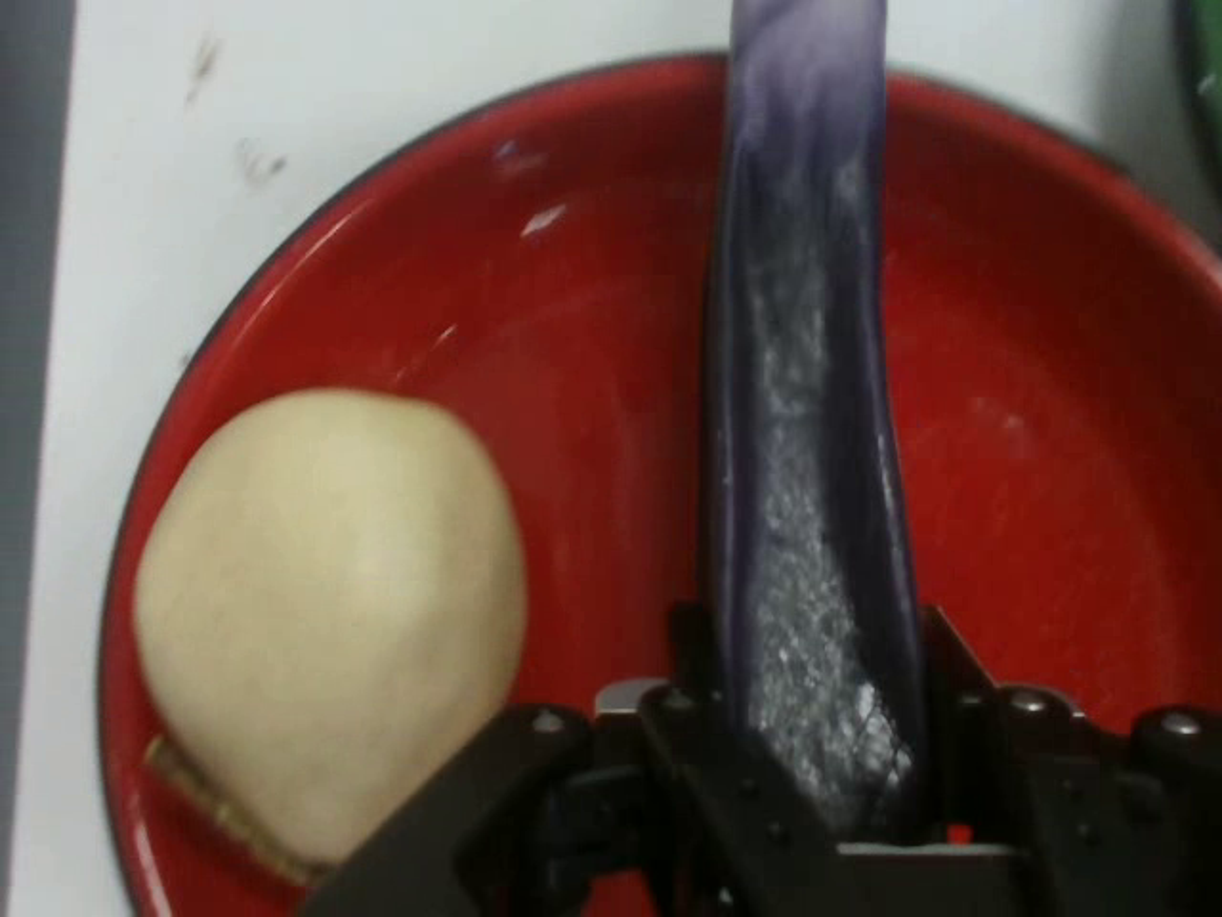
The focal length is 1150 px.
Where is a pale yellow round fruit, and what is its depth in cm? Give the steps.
Location: (323, 612)
Edge pixels: (154, 768), (484, 448)
Size in the image = √((484 - 154)² + (768 - 448)²) = 460 px
Real size ≈ 8.4 cm
Depth = focal length × real size / size in the image = 1150 × 8.4 / 460 = 21.0 cm
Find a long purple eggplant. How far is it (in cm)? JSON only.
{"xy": [800, 499], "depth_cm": 17.4}
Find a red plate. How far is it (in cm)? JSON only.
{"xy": [1068, 383], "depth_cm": 24.0}
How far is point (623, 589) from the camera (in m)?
0.254
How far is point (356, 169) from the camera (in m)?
0.292
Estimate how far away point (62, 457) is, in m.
0.290
